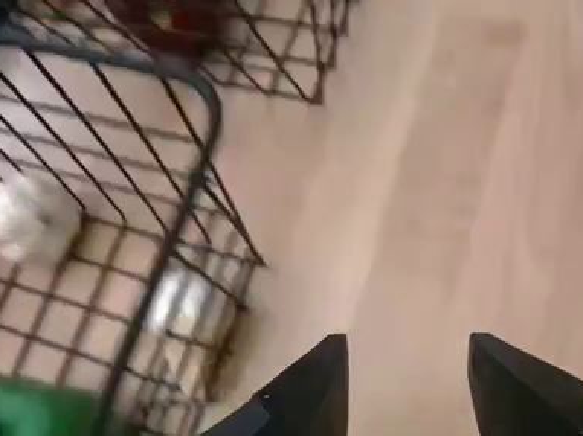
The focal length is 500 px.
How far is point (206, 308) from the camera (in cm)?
23.9
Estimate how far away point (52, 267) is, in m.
0.288
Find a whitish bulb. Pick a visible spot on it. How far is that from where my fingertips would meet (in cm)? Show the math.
Where the fingertips would meet: pixel (408, 365), depth ≈ 11.0 cm
Whitish bulb: pixel (31, 211), depth ≈ 25.8 cm
Forward = object depth - fingertip depth = 25.8 - 11.0 = 14.8 cm
Right of the fingertips ≈ -18.5 cm
Down from the fingertips ≈ -5.5 cm
Total distance = √(forward² + right² + down²) = √(14.8² + (-18.5)² + (-5.5)²) = 24.3 cm
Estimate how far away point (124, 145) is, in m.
0.305
